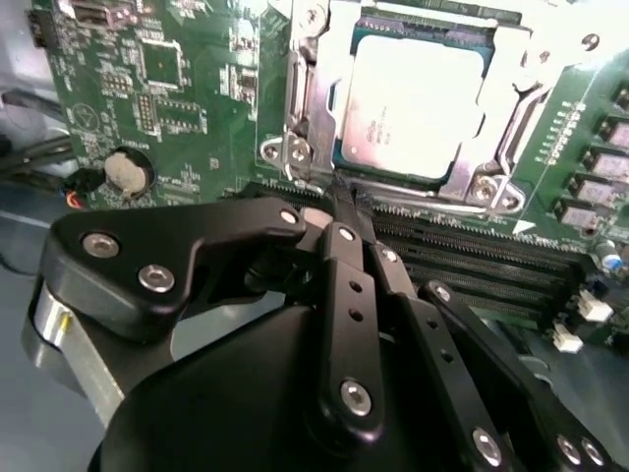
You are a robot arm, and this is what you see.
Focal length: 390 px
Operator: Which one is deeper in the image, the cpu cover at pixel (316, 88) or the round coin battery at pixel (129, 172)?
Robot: The round coin battery
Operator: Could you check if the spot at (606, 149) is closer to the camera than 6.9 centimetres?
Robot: Nope
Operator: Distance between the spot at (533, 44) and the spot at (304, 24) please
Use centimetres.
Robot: 6.9 centimetres
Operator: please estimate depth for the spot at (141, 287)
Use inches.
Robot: 2.7 inches
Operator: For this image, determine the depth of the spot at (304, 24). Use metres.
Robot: 0.122 metres
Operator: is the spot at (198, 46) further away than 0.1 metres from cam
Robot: Yep
